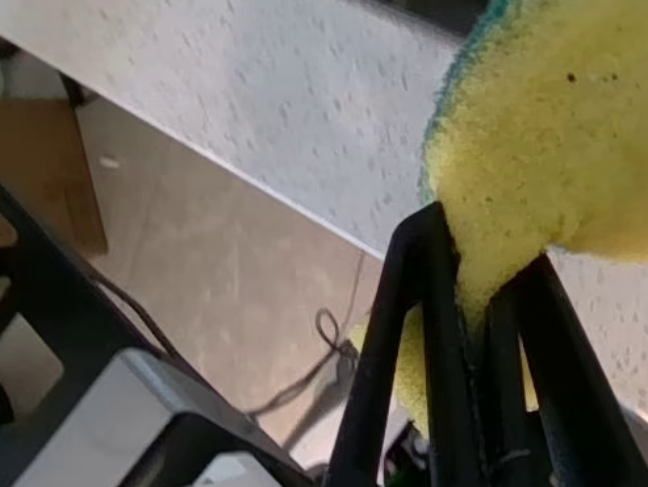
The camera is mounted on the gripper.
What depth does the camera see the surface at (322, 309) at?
147.2cm
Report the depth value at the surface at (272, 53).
40.6cm
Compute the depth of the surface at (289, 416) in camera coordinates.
148.5cm
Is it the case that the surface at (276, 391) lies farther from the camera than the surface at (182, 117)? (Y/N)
Y
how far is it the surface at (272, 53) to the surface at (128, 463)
24.2cm
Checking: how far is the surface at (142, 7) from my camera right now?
45.0cm
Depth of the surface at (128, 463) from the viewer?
48.0cm
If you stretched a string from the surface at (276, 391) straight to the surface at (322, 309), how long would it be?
18.2cm
